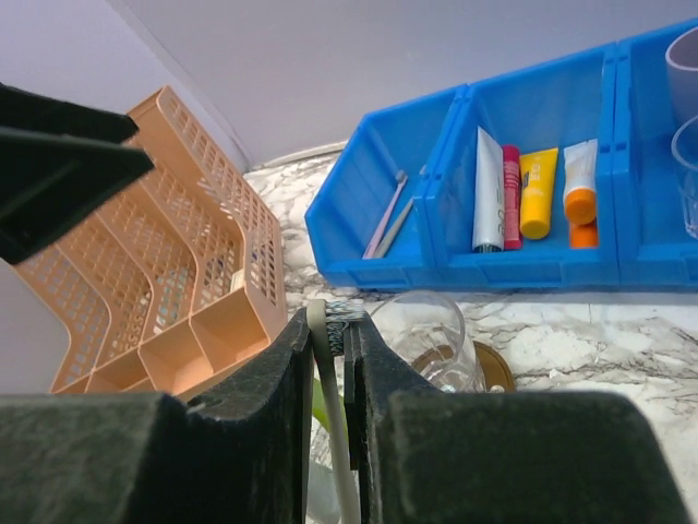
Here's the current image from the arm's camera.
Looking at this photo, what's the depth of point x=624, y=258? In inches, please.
About 12.8 inches.
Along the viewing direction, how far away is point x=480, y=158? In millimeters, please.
About 475 millimeters.
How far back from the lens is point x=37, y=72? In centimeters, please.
About 70.6 centimeters.
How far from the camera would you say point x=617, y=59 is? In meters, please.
About 0.399 meters.
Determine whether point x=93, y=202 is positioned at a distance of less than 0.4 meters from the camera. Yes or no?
Yes.
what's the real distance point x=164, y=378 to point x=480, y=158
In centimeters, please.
About 46.3 centimeters.
